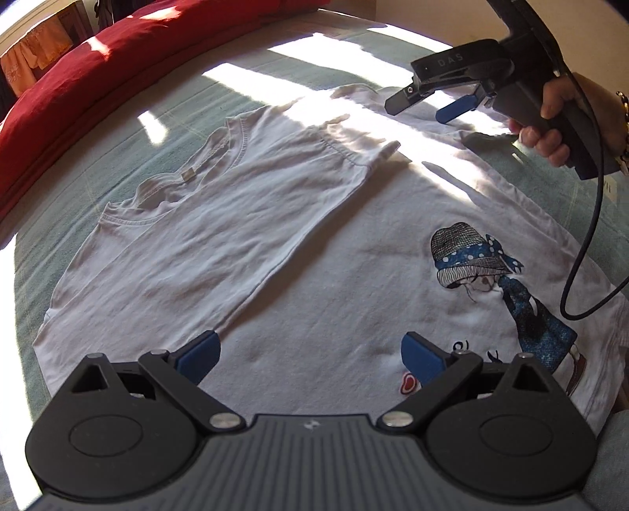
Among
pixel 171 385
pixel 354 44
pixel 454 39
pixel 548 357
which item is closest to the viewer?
pixel 171 385

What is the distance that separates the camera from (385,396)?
0.172 m

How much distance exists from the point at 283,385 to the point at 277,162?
0.199 meters

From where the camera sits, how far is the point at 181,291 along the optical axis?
0.694 feet

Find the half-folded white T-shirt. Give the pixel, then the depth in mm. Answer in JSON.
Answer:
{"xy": [315, 244], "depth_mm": 221}

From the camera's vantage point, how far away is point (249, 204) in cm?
24.7

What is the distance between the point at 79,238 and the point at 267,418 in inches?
13.43

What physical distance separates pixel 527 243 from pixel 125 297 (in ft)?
1.177

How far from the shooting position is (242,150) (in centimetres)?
29.2

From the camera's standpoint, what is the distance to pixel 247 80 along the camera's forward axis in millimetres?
383

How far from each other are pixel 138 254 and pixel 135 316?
0.063 meters

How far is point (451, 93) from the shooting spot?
34.5 centimetres

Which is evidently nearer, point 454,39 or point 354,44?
point 354,44

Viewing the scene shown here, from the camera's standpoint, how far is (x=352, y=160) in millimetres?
257

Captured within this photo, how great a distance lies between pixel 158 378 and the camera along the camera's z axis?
7.6 centimetres

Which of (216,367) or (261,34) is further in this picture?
(261,34)

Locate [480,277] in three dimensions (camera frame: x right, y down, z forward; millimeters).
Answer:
(131, 9, 201)

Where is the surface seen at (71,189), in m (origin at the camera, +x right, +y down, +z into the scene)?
(-0.356, -0.113, 0.317)
